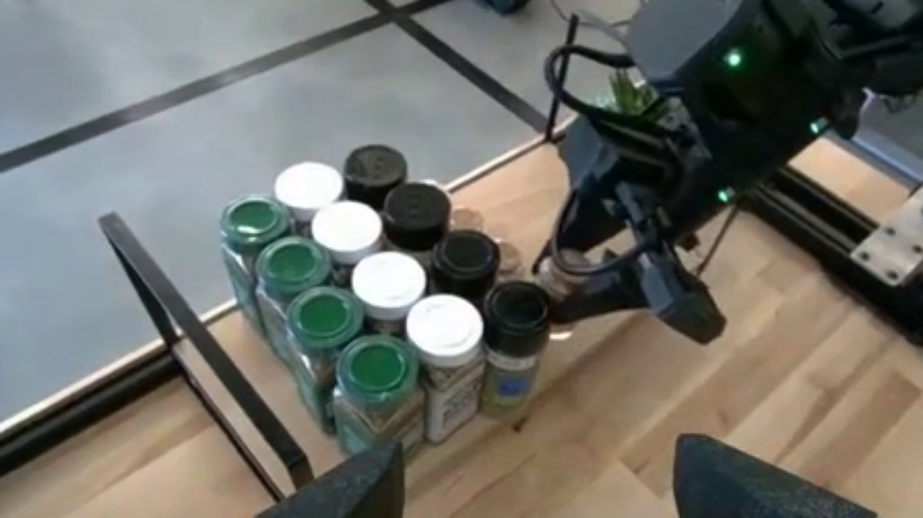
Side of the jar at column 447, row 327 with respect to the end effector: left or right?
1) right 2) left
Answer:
2)
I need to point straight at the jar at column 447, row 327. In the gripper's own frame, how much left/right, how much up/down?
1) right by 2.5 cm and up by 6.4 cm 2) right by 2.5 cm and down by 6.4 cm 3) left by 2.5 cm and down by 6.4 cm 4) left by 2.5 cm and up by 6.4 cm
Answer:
3)
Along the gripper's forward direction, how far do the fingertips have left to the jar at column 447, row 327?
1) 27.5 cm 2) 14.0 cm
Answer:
1)
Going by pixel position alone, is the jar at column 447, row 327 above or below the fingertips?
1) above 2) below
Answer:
1)
